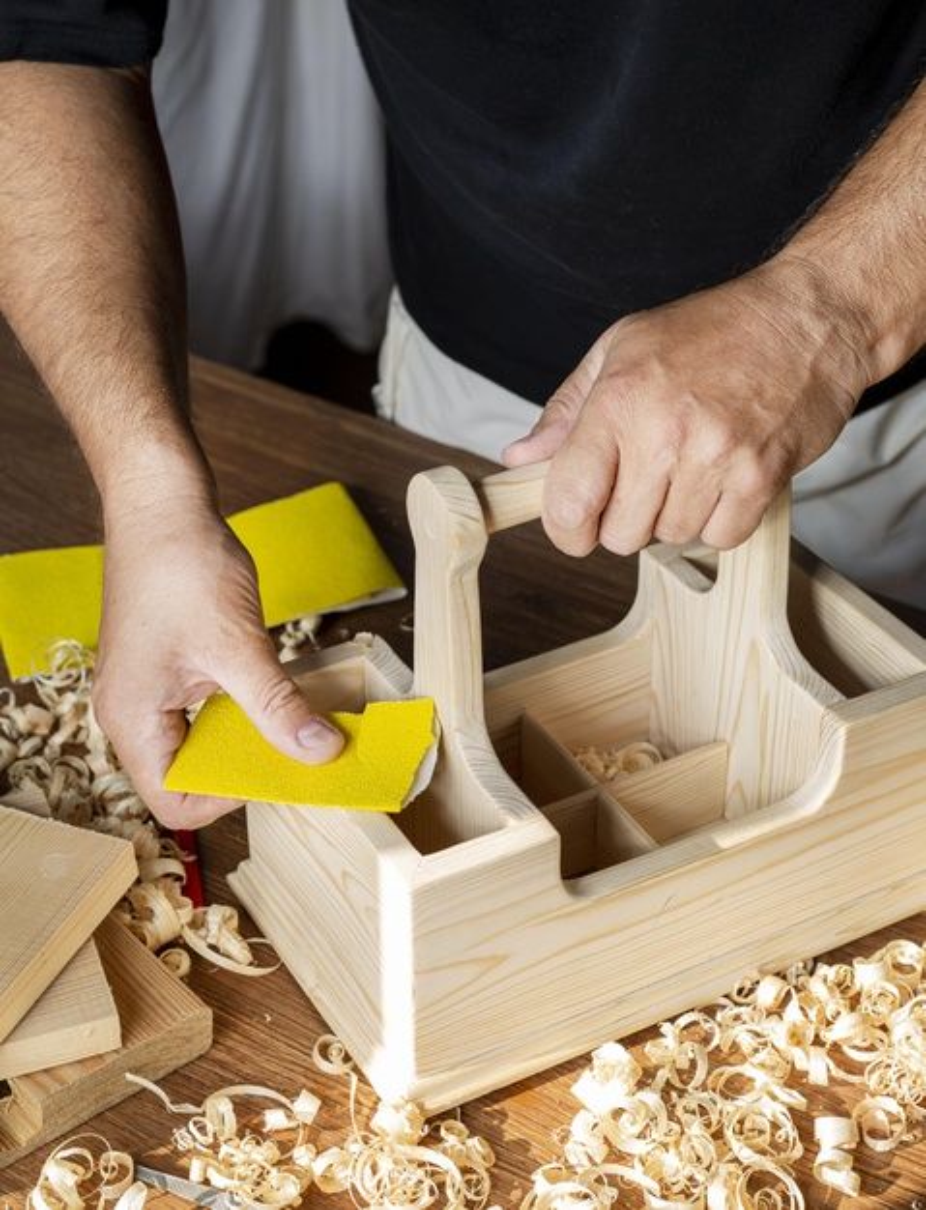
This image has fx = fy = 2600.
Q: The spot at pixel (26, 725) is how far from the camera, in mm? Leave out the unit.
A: 1145
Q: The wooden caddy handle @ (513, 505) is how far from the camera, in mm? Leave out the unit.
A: 963
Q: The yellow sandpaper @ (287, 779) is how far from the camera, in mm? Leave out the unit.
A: 968
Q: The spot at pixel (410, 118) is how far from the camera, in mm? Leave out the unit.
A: 1318
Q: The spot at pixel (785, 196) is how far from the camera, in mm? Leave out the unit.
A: 1228
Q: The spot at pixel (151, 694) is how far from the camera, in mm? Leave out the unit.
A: 1005
